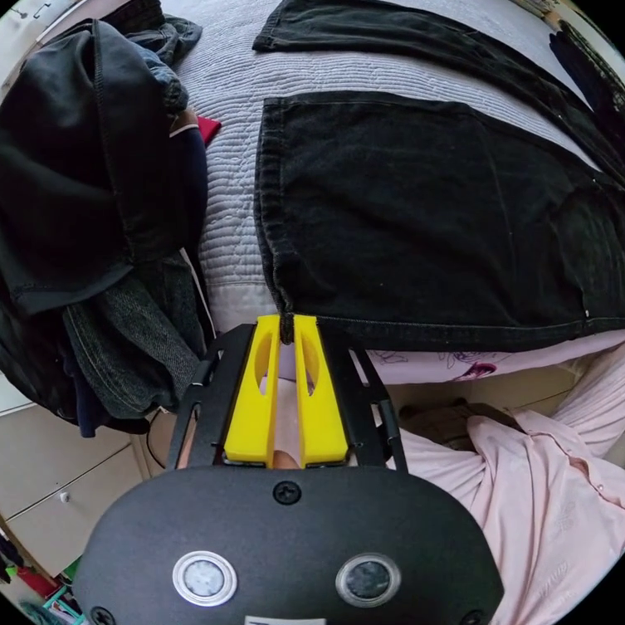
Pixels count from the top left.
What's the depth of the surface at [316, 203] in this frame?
Roughly 23.4 centimeters from the viewpoint.
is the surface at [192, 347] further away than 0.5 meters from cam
No.
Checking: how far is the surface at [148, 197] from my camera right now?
It's 14.2 centimeters away.
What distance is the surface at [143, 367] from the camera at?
19.6 centimeters or so.
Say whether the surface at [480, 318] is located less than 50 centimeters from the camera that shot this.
Yes.
